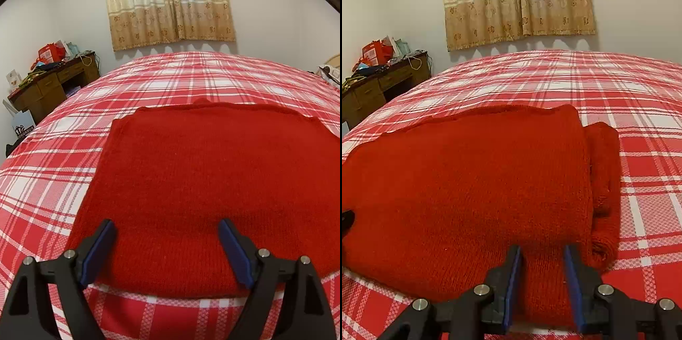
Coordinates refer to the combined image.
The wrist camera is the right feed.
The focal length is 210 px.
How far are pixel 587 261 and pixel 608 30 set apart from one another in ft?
6.883

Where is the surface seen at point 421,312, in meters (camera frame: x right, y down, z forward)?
(-0.036, 0.050, 0.058)

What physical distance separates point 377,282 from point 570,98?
14.10 inches

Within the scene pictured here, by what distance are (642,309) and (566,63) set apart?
0.712 metres

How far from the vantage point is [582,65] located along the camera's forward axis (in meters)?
0.580

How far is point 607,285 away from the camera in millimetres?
66

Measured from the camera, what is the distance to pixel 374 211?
155 millimetres

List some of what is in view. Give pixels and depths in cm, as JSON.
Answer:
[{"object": "garment", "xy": [471, 194], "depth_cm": 14.6}]

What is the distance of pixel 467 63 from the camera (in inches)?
41.39

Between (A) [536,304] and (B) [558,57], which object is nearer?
(A) [536,304]

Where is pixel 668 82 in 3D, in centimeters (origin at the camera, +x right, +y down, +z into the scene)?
(40.5, -25.7, 40.0)

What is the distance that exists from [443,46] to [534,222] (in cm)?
242.0

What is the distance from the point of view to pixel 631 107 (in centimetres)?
27.5

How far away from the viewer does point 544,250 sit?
0.106 metres

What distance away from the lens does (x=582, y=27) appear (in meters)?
1.462

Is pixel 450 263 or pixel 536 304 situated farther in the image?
pixel 450 263

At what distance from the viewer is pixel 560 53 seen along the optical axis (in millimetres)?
910
